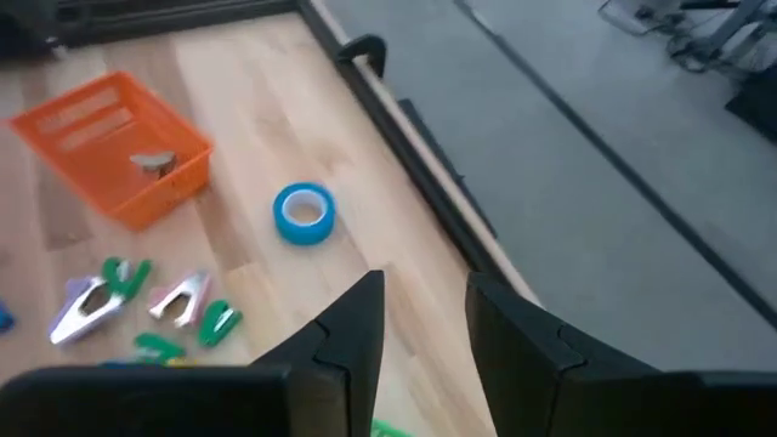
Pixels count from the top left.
**Question:** Grasp planning: width of the blue tape roll located at (306, 193)?
**Answer:** around 2.4 in

